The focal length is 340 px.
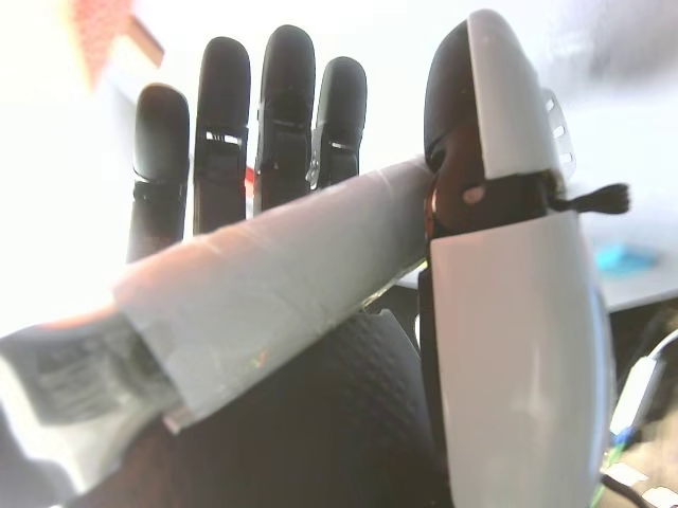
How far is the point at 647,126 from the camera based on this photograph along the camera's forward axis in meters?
0.182

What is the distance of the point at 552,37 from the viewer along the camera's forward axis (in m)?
0.147

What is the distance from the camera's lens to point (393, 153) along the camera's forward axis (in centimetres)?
27.3

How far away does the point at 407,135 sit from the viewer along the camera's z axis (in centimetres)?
24.7

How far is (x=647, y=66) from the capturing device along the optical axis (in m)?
0.148

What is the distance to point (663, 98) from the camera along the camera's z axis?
163 millimetres

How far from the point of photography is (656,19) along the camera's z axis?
129 millimetres

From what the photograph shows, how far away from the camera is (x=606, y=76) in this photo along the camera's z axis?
0.158m
